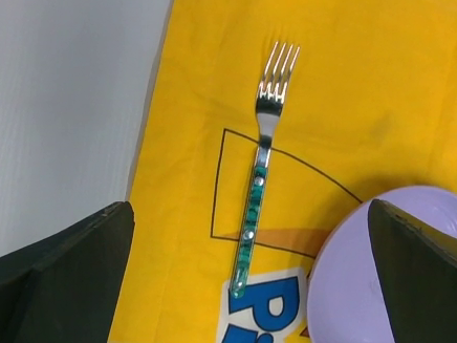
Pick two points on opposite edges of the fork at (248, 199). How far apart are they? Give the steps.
Physical size ≈ 20.9 cm
Edges: (229, 285), (284, 43)
Apparent size = √((284 − 229)² + (285 − 43)²) = 248 px
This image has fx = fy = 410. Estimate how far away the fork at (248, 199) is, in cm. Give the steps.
Depth = focal length × physical size / apparent size = 410 × 20.9 / 248 = 34.6 cm
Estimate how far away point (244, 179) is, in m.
0.341
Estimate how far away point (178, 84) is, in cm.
31.4
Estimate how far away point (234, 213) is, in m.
0.343
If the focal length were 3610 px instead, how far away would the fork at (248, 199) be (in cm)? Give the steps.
Depth = focal length × physical size / apparent size = 3610 × 20.9 / 248 = 304.2 cm
